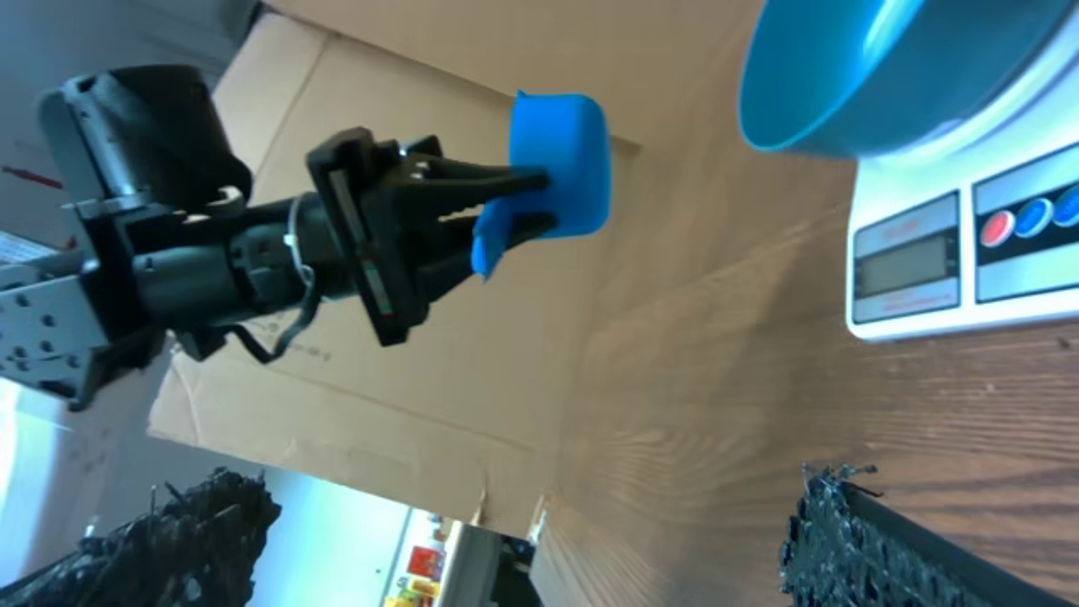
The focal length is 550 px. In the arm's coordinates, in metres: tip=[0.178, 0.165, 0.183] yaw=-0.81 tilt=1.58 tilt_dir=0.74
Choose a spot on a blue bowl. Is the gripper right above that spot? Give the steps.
Blue bowl: pixel (870, 69)
Where the gripper would land: right of the image
Gap right in the image ≈ 0.106 m (as if seen from straight overhead; perspective puts the point's pixel left of the landing spot)
Gap up in the image ≈ 0.145 m
Image right, in the arm's axes = (cos(yaw), sin(yaw)) = (cos(-0.81), sin(-0.81)) = (0.689, -0.724)
Image up, in the arm's axes = (-sin(yaw), cos(yaw)) = (0.724, 0.689)
Move = gap right * image right + gap up * image up = 0.106 * (0.689, -0.724) + 0.145 * (0.724, 0.689) = (0.178, 0.023) m
New position = tip + move = (0.178, 0.165) + (0.178, 0.023) = (0.356, 0.188) m
Length of the move = sqrt(0.178^2 + 0.023^2) = 0.179 m
Lined up (within 0.02 m)? 0.179 >= 0.02, so no
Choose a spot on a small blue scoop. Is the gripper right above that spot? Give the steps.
Small blue scoop: pixel (560, 140)
Where the gripper would land: right of the image
Gap right in the image ≈ 0.036 m (as if seen from straight overhead; perspective puts the point's pixel left of the landing spot)
Gap up in the image ≈ 0.217 m
Image right, in the arm's axes = (cos(yaw), sin(yaw)) = (cos(-0.81), sin(-0.81)) = (0.689, -0.724)
Image up, in the arm's axes = (-sin(yaw), cos(yaw)) = (0.724, 0.689)
Move = gap right * image right + gap up * image up = 0.036 * (0.689, -0.724) + 0.217 * (0.724, 0.689) = (0.182, 0.123) m
New position = tip + move = (0.178, 0.165) + (0.182, 0.123) = (0.360, 0.288) m
Length of the move = sqrt(0.182^2 + 0.123^2) = 0.220 m
Lined up (within 0.02 m)? 0.220 >= 0.02, so no
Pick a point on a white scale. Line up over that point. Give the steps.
White scale: pixel (965, 213)
Where the gripper would land: right of the image
Gap right in the image ≈ 0.072 m (as if seen from straight overhead; perspective puts the point's pixel left of the landing spot)
Gap up in the image ≈ 0.167 m
Image right, in the arm's axes = (cos(yaw), sin(yaw)) = (cos(-0.81), sin(-0.81)) = (0.689, -0.724)
Image up, in the arm's axes = (-sin(yaw), cos(yaw)) = (0.724, 0.689)
Move = gap right * image right + gap up * image up = 0.072 * (0.689, -0.724) + 0.167 * (0.724, 0.689) = (0.171, 0.063) m
New position = tip + move = (0.178, 0.165) + (0.171, 0.063) = (0.349, 0.228) m
Length of the move = sqrt(0.171^2 + 0.063^2) = 0.182 m
Lined up already (within 0.02 m)? 0.182 >= 0.02, so no
